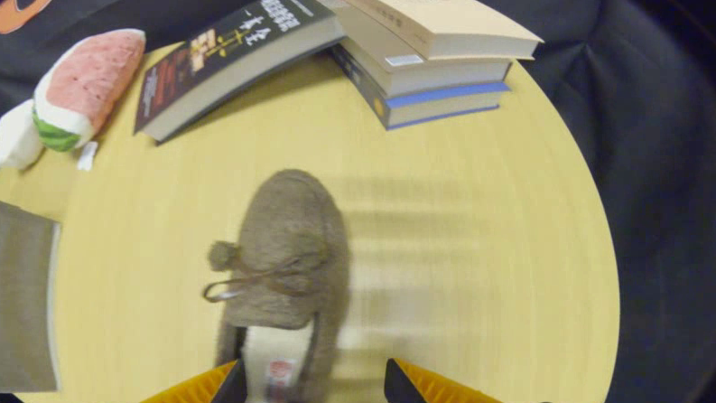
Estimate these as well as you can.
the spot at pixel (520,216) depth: 26.9 cm.
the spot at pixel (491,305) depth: 22.2 cm.
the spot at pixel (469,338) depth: 20.7 cm.
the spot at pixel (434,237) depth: 25.2 cm.
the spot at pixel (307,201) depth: 20.1 cm.
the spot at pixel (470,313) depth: 21.8 cm.
